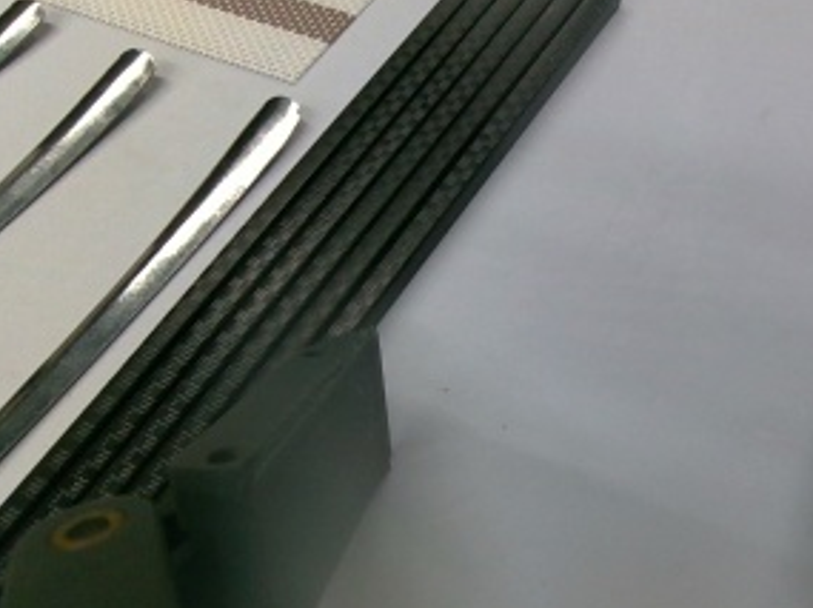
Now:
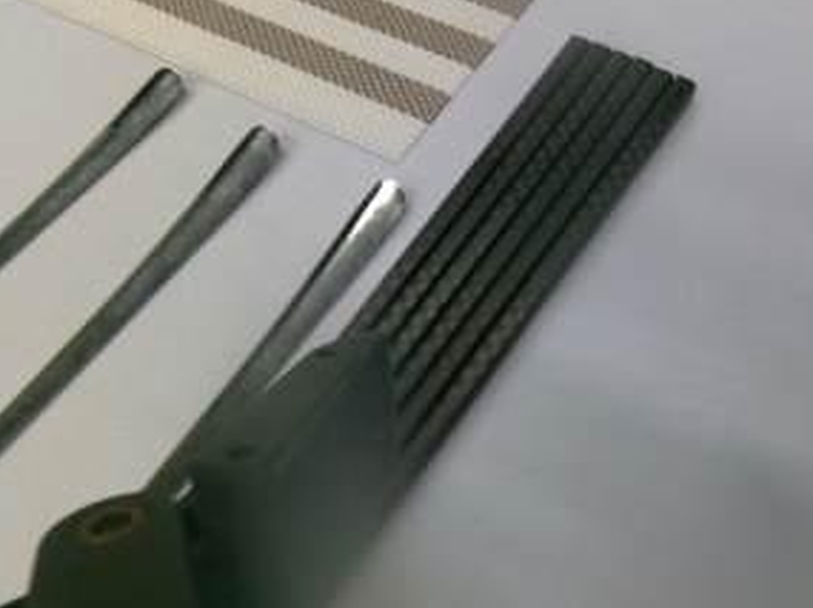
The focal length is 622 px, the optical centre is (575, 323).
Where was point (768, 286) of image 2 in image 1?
[713, 179]
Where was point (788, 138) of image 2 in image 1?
[725, 35]
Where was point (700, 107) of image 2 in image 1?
[628, 12]
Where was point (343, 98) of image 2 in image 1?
[233, 24]
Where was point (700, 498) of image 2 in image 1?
[649, 406]
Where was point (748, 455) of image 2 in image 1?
[703, 355]
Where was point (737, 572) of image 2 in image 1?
[698, 486]
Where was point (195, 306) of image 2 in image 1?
[48, 242]
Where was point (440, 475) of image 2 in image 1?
hidden
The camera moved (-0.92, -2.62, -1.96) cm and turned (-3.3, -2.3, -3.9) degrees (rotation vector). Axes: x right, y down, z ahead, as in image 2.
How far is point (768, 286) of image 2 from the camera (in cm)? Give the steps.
In image 1: (713, 179)
Lens distortion: small
Without the rotation = (713, 179) rotated by (3.3, 2.3, 3.9) degrees = (753, 150)
Shift in y = 150 - 286 = -136 px
Pixels from centre = 150 - 323 = -173 px
Depth = (focal length * move down - pixels from centre * move ahead) / shift = (622 * (-2.62) - (-173) * (-1.96)) / (-136) = (-1629.64 - 339.08) / (-136) = -1968.72 / (-136) = 14.5 cm
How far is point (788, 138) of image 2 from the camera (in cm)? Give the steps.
In image 1: (725, 35)
Lens distortion: small
Without the rotation = (725, 35) rotated by (3.3, 2.3, 3.9) degrees = (778, -1)
Shift in y = -1 - 138 = -139 px
Pixels from centre = -1 - 323 = -324 px
Depth = (focal length * move down - pixels from centre * move ahead) / shift = (622 * (-2.62) - (-324) * (-1.96)) / (-139) = (-1629.64 - 635.04) / (-139) = -2264.68 / (-139) = 16.3 cm
